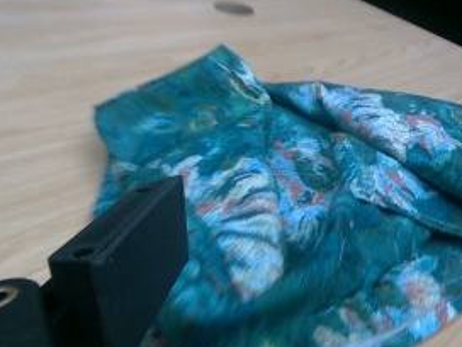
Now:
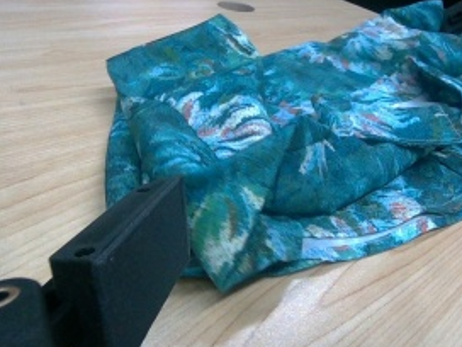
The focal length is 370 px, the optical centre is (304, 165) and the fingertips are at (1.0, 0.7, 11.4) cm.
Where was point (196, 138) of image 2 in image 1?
[194, 217]
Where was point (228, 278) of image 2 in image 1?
out of view
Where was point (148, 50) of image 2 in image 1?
[140, 97]
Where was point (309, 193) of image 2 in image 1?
[319, 287]
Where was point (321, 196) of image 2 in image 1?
[330, 288]
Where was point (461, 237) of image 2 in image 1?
out of view
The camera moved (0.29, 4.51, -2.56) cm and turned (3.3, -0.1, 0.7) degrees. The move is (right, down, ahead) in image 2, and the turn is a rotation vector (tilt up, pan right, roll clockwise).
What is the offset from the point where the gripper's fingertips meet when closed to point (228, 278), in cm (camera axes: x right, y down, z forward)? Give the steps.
Same point in image 1: out of view, so can't triangulate
Depth by eye ~ 13.7 cm
Right of the camera = (x - centre x) * depth / focal length = (228 - 304) * 13.7 / 370 = -2.8 cm
Down from the camera = (y - centre y) * depth / focal length = (278 - 165) * 13.7 / 370 = 4.2 cm
From the fingertips = (right, down, depth) - fingertips = (-2.8, 4.2, 13.7) - (1.0, 0.7, 11.4) = (-3.8, 3.5, 2.3) cm
Would the fingertips close on that exact spot? no
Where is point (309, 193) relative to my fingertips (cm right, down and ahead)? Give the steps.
Same point in image 1: (319, 287)
Lens distortion: small
Corrected for the turn = (319, 287) rotated by (-3.3, 0.1, -0.7) degrees = (322, 311)
Disparity in y = 311 - 193 = 118 px
Pixels from centre = 311 - 165 = 146 px
Depth = (focal length * move down - pixels from centre * move ahead) / disparity = (370 * 4.51 - 146 * (-2.56)) / 118 = (1668.7 - (-373.76)) / 118 = 2042.46 / 118 = 17.3 cm
Right of the camera = (x - centre x) * depth / focal length = (309 - 304) * 17.3 / 370 = 0.2 cm
Down from the camera = (y - centre y) * depth / focal length = (193 - 165) * 17.3 / 370 = 1.3 cm
From the fingertips = (right, down, depth) - fingertips = (0.2, 1.3, 17.3) - (1.0, 0.7, 11.4) = (-0.8, 0.6, 5.9) cm
Would the fingertips close on that exact spot? no
